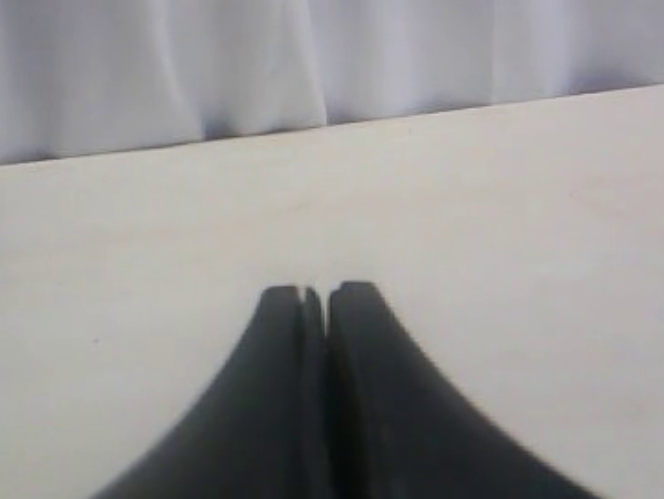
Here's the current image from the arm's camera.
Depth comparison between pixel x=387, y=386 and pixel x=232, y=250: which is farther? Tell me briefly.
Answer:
Pixel x=232, y=250.
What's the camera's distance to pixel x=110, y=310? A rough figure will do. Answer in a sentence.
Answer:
Its depth is about 20 inches.
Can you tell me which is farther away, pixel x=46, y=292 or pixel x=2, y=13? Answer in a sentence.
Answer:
Pixel x=2, y=13, it's more distant.
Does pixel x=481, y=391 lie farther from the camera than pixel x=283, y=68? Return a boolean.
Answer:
false
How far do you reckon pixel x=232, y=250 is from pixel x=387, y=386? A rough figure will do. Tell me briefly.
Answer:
approx 19 inches
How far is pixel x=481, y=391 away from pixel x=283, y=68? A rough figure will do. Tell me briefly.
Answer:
Straight line: 13 inches.
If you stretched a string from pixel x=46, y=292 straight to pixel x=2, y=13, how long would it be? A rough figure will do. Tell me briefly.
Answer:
Around 9 inches.
